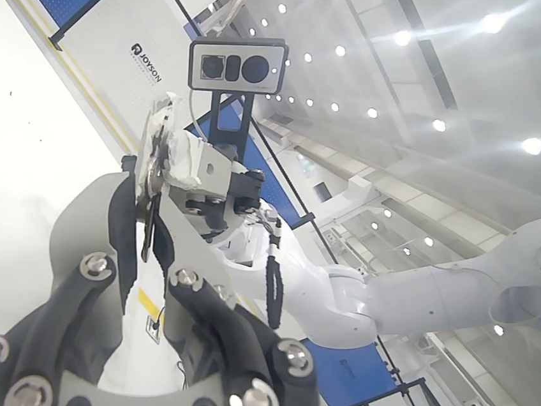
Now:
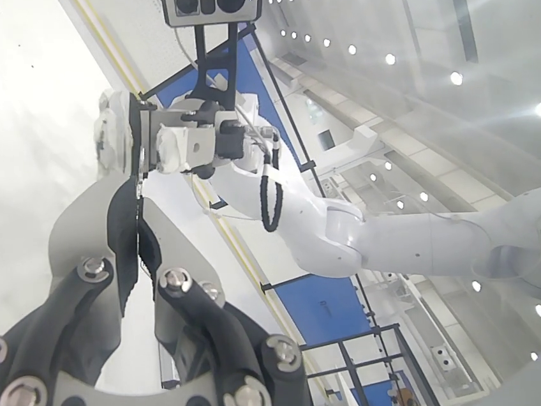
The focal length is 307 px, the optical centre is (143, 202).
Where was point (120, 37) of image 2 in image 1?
[117, 108]
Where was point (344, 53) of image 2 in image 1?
[328, 110]
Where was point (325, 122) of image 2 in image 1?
[318, 175]
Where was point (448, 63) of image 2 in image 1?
[428, 112]
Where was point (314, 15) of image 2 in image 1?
[294, 79]
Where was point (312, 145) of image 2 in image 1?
[309, 198]
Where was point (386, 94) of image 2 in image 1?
[373, 145]
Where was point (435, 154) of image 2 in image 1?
[431, 198]
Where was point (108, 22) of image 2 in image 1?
[106, 95]
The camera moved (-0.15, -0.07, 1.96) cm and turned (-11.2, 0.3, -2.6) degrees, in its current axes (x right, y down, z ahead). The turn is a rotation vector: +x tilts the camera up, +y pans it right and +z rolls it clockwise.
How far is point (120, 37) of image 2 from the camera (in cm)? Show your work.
Same point in image 1: (117, 108)
Lens distortion: small
Without the rotation = (117, 108) rotated by (11.2, -0.3, 2.6) degrees = (119, 36)
Disparity in x = 119 - 120 = -1 px, too small to triangulate
Depth by eye ≈ 286.5 cm
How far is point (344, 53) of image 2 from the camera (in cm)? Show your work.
Same point in image 1: (328, 110)
Lens distortion: too large to triangulate
Depth by eye ≈ 617.7 cm
